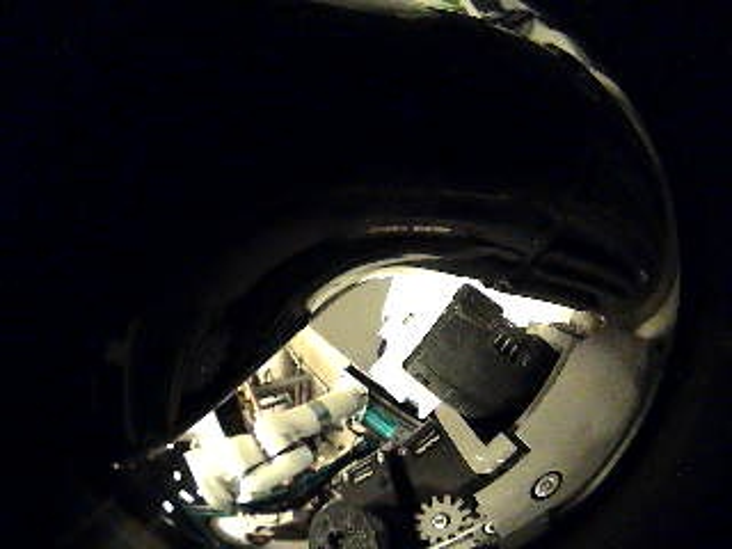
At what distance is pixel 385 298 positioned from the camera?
0.382 metres

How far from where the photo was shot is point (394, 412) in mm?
417

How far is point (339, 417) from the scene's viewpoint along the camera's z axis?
0.408 metres

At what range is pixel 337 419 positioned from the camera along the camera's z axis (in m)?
0.400

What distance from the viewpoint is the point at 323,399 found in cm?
43.3

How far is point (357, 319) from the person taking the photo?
1.444 ft
